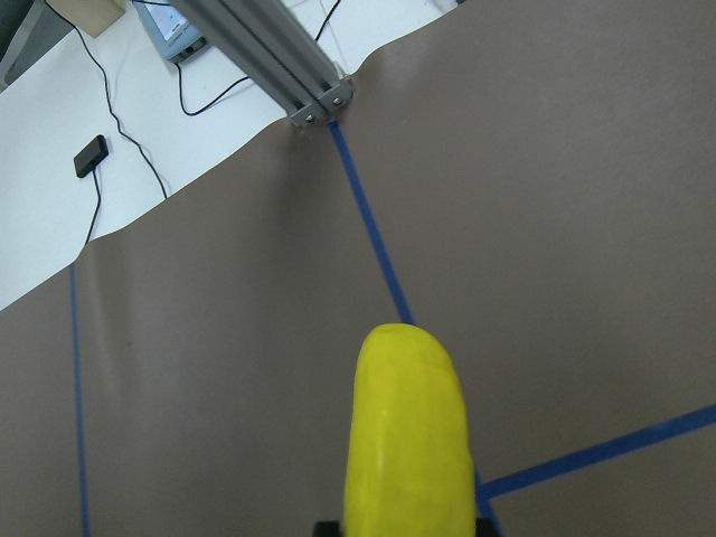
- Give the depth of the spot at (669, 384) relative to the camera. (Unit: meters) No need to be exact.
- It's about 0.32 meters away.
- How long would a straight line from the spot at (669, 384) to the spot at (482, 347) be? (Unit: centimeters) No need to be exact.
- 12 centimeters
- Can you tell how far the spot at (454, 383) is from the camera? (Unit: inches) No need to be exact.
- The camera is 6 inches from the spot at (454, 383).
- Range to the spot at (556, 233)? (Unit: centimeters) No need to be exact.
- I'd estimate 38 centimeters.
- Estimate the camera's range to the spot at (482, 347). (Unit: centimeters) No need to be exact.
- Estimated at 38 centimeters.
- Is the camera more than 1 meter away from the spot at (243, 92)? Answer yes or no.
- No.
